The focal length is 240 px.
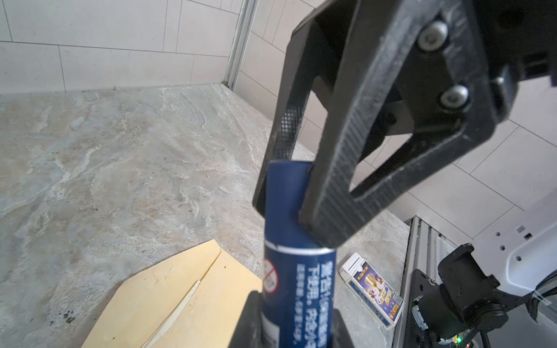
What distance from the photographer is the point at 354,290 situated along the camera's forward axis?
39.6 cm

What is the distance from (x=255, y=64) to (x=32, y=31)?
1.716ft

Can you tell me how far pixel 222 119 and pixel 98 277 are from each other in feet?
1.424

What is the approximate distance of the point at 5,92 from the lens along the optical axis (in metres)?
0.434

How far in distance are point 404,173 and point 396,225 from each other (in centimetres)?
59.6

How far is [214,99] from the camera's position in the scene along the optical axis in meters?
0.695

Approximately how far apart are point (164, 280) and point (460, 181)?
681 millimetres

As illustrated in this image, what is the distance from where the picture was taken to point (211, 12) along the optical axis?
658 mm

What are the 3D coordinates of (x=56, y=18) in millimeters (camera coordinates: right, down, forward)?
(-396, -261, 433)

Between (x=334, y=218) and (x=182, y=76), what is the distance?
759 mm

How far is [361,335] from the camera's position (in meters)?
0.347

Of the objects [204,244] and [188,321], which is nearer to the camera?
[188,321]

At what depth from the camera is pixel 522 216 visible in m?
0.282

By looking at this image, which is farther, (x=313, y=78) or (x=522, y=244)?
(x=522, y=244)

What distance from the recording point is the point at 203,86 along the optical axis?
73.2 cm

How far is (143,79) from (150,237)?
454mm

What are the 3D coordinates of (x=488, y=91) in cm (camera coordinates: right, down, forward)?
(7.2, -2.7, 7.9)

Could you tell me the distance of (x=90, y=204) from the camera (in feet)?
1.097

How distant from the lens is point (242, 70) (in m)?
0.831

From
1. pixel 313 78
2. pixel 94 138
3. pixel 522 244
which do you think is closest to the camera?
pixel 313 78

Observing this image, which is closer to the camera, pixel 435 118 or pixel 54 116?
pixel 435 118

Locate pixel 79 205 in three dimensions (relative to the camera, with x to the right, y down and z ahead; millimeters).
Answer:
(-269, 39, 327)

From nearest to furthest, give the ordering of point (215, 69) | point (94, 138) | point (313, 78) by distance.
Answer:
point (313, 78)
point (94, 138)
point (215, 69)
